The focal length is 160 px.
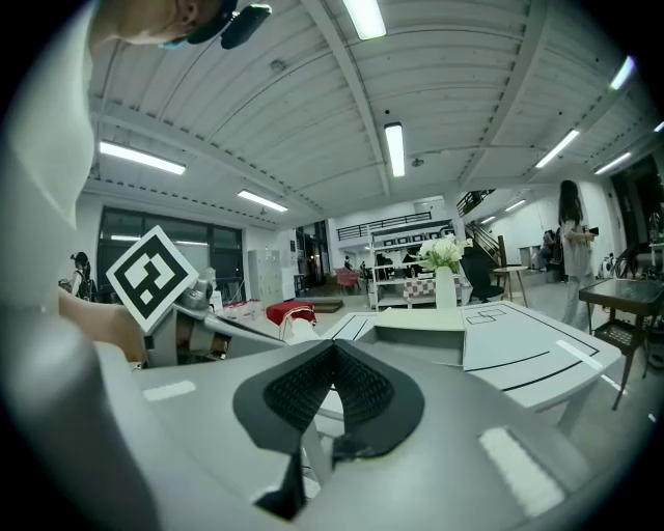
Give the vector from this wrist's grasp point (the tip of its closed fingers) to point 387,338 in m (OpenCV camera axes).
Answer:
(0.167, 0.168, 0.316)

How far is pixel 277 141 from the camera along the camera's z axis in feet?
5.898

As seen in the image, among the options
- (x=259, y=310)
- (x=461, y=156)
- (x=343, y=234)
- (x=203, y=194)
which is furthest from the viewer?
(x=343, y=234)

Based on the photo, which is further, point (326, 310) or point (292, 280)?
point (292, 280)

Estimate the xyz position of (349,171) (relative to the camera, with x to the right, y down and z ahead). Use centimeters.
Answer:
(30.2, -176.2, 273.2)

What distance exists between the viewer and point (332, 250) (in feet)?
15.244

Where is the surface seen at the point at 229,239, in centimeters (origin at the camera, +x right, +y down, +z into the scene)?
(-297.7, -71.5, 401.0)

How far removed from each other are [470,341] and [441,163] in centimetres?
333.7

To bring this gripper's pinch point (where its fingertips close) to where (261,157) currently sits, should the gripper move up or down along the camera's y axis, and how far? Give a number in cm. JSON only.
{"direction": "up", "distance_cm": 172.0}

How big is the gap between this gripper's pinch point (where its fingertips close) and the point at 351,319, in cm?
64.2

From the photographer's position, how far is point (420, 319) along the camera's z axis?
0.391 meters

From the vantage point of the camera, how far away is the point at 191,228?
309.5 cm

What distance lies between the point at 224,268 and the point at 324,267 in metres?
2.860

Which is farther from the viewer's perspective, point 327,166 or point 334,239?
point 334,239

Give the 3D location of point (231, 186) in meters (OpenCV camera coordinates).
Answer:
(-1.994, -1.531, 2.586)

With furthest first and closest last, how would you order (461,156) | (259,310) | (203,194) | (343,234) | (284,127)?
(343,234) → (259,310) → (203,194) → (461,156) → (284,127)

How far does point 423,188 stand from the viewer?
319.5 centimetres

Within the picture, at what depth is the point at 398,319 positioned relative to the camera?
16.84 inches

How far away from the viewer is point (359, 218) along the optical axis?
452.6cm

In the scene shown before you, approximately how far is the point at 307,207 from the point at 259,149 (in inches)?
77.97

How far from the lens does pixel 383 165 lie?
91.89 inches

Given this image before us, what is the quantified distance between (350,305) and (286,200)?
10.253 ft

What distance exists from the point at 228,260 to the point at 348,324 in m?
4.424

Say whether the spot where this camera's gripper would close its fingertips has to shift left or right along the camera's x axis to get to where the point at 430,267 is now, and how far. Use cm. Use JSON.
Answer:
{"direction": "right", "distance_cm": 38.9}

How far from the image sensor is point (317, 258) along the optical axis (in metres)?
4.738

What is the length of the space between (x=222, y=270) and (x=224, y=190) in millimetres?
2124

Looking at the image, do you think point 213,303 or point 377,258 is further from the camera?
point 377,258
